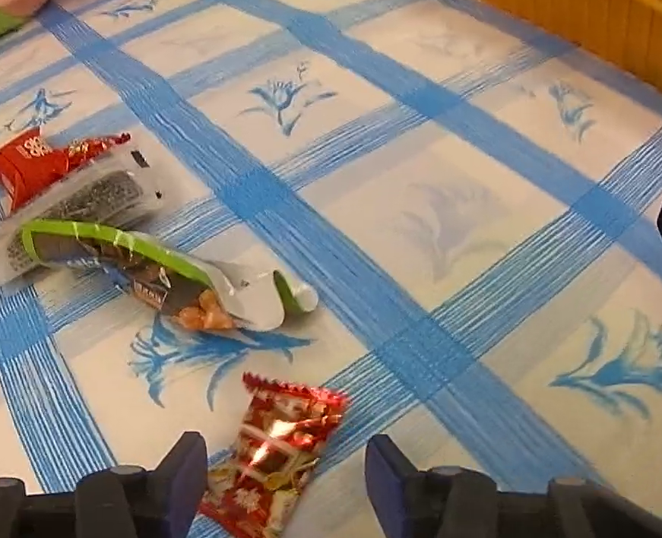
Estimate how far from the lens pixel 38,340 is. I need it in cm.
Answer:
21.0 centimeters
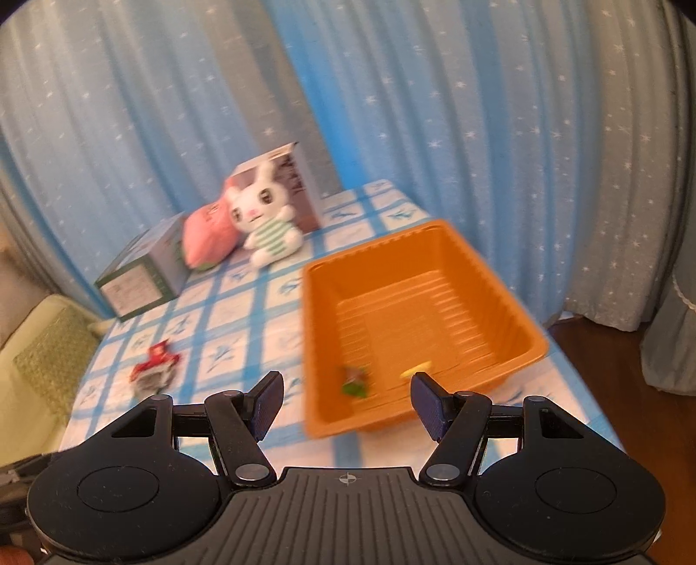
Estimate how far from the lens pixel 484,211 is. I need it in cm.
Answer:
81.8 centimeters
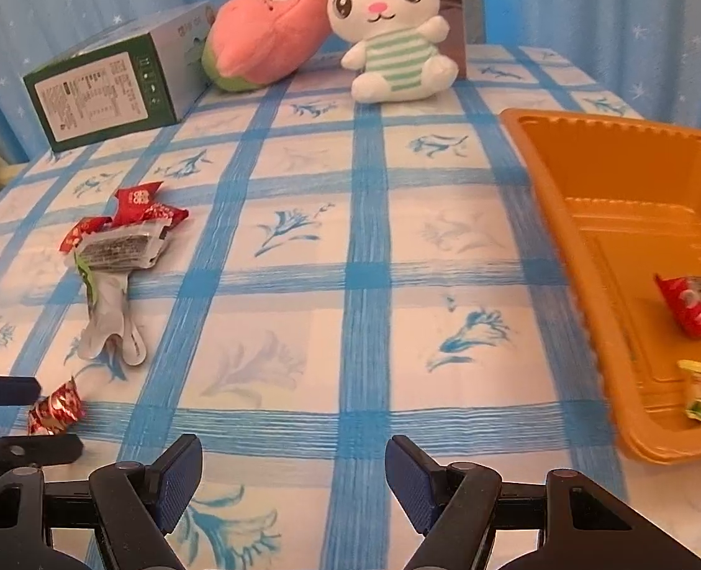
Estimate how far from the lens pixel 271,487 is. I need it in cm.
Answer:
20.4 centimeters
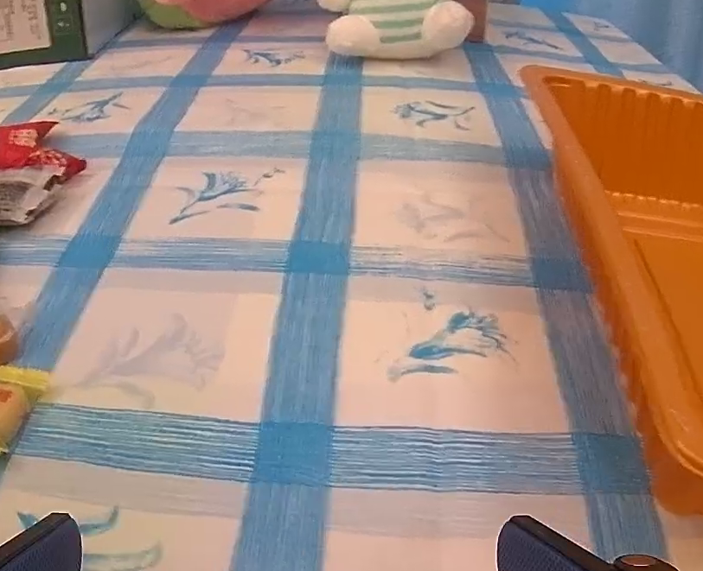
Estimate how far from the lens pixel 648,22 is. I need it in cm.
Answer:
71.4 centimeters
